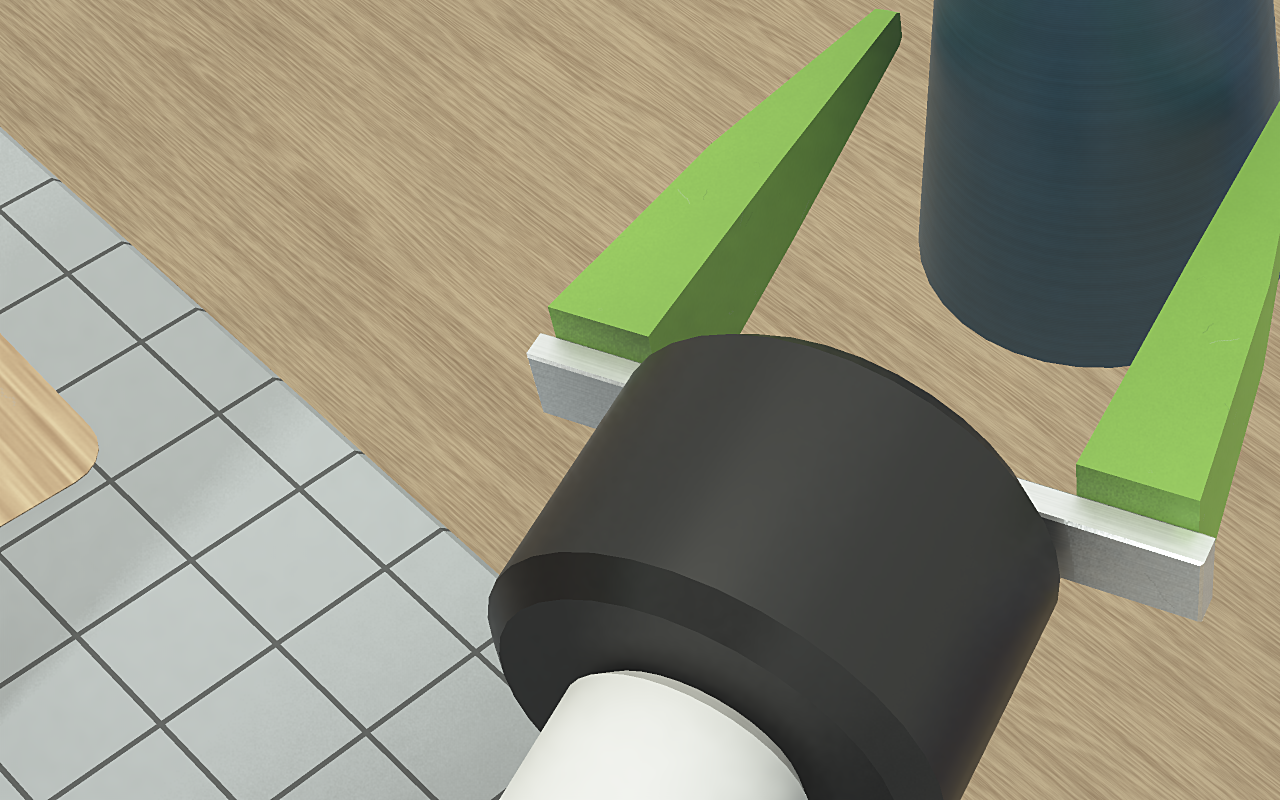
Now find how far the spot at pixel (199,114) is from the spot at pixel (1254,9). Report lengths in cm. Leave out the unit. 120.7
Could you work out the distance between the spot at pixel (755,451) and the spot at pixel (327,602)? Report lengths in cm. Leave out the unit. 14.9
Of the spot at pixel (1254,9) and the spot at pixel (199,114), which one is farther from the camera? spot at pixel (199,114)
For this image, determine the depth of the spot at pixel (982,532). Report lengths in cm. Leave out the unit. 34.7
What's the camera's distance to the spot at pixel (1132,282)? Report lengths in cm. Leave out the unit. 44.6
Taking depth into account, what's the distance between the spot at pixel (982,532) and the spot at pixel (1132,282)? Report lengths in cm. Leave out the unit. 11.6
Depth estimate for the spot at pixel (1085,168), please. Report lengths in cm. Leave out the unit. 42.8
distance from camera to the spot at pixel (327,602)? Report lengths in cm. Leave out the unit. 46.4
